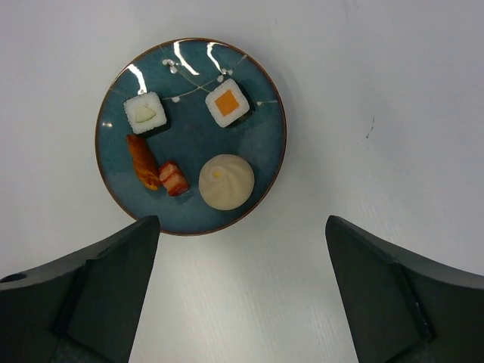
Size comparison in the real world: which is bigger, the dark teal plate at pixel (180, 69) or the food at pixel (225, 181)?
The dark teal plate.
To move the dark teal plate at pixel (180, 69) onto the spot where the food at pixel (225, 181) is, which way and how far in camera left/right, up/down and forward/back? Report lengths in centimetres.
5.5 cm to the right, 12.7 cm down, 4.6 cm back.
